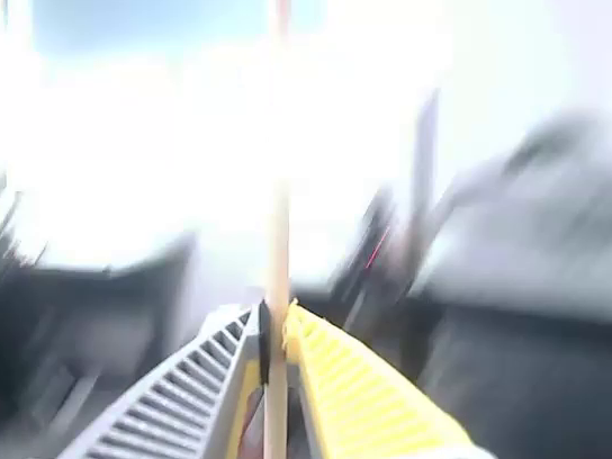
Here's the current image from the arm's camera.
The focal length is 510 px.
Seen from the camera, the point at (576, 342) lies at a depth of 54 cm.
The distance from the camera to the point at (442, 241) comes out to 87 cm.
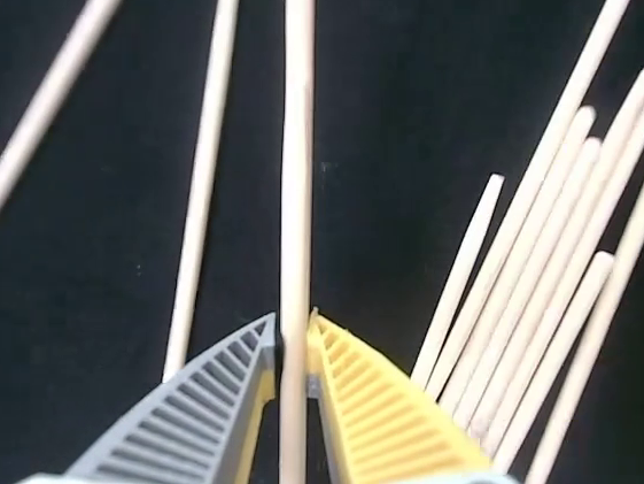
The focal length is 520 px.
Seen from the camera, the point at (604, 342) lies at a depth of 16 cm.
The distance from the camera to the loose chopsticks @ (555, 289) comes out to 16 cm.
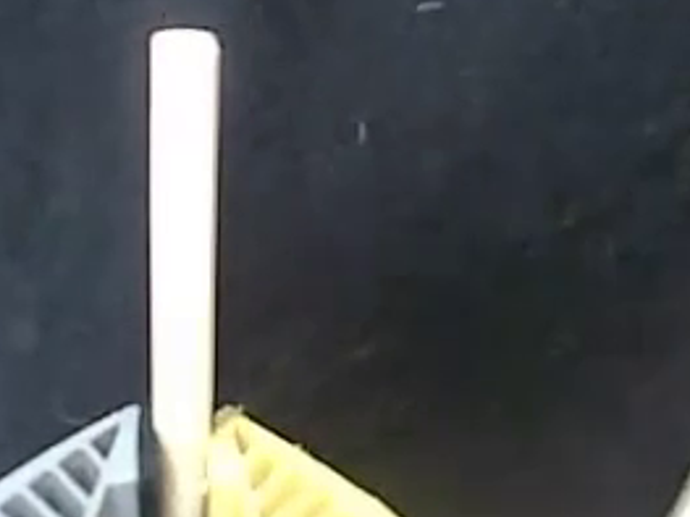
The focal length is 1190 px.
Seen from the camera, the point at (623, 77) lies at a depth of 12 cm.
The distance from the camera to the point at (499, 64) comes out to 12 cm.
